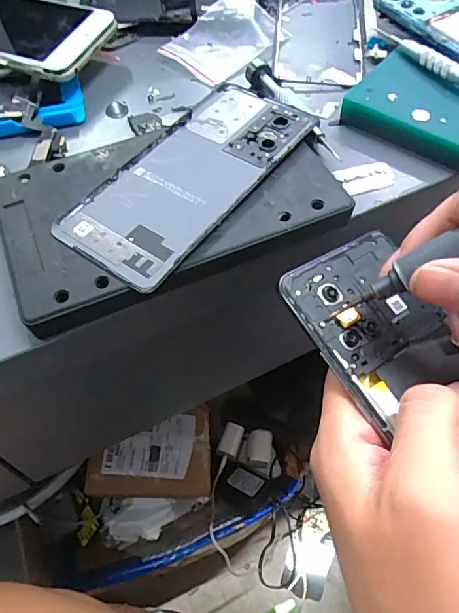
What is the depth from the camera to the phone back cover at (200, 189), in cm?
27.2
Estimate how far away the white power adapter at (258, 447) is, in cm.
67.6
